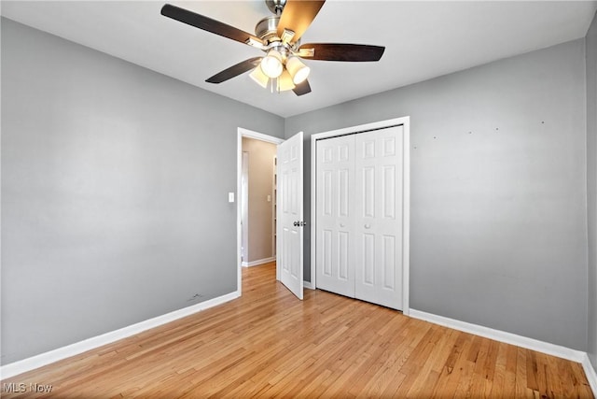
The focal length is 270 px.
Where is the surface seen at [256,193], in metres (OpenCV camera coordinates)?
(-0.79, -0.11, 5.12)

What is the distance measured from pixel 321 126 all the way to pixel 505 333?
294cm

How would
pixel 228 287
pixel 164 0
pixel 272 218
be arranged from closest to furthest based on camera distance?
pixel 164 0
pixel 228 287
pixel 272 218

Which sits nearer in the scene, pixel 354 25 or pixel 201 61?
pixel 354 25

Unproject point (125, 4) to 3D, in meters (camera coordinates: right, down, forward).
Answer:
(-1.12, -1.26, 1.74)

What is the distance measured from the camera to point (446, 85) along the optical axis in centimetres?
268

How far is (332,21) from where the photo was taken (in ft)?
6.19

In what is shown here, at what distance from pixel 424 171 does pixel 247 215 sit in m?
3.16

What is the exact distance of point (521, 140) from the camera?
2291mm

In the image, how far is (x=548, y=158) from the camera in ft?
7.17

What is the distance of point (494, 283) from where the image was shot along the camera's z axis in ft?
7.88

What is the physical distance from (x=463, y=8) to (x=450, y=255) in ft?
6.68

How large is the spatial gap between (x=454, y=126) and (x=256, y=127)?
2.34 m

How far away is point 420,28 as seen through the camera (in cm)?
196

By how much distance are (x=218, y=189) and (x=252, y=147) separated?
2.05m

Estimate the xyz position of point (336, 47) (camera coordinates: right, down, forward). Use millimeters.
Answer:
(222, -895, 1587)

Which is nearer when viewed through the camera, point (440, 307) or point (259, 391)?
point (259, 391)

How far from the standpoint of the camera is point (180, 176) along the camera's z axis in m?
2.82

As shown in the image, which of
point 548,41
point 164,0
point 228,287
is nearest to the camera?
point 164,0

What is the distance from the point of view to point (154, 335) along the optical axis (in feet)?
7.98

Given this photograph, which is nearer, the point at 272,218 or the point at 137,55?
the point at 137,55

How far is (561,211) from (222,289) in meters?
3.31

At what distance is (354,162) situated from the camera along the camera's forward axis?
3299 mm
